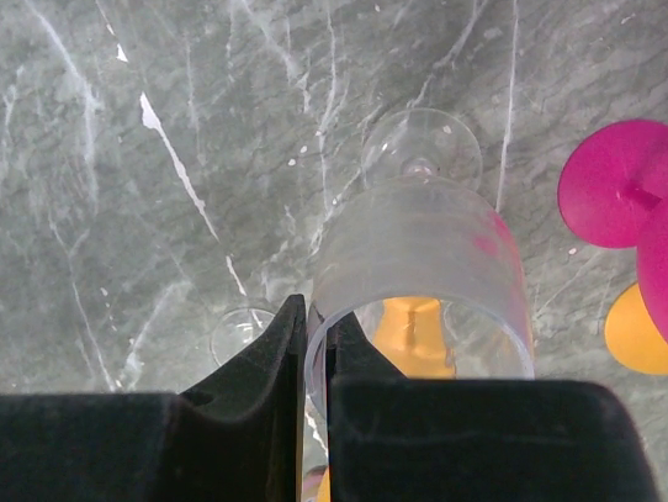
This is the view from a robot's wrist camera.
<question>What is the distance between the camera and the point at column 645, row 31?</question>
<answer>24.3cm</answer>
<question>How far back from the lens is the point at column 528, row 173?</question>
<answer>27.8cm</answer>
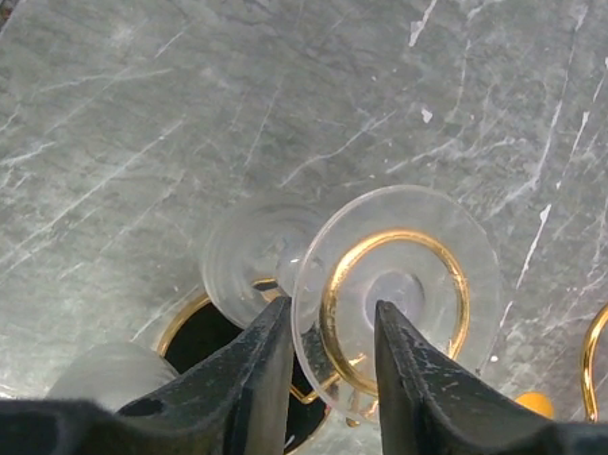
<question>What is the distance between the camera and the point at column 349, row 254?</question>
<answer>14.9cm</answer>
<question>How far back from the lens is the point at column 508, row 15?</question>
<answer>52.4cm</answer>
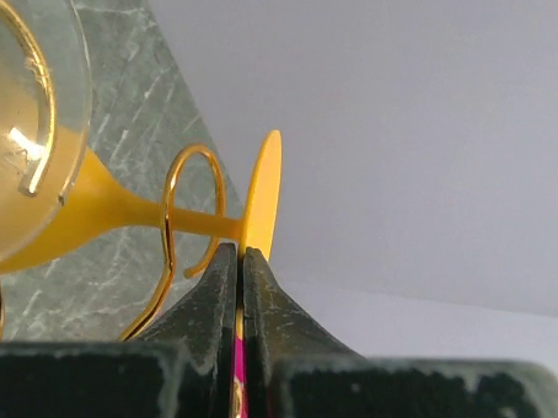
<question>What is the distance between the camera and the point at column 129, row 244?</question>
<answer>63.4cm</answer>
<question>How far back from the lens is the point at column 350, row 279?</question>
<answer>110.4cm</answer>
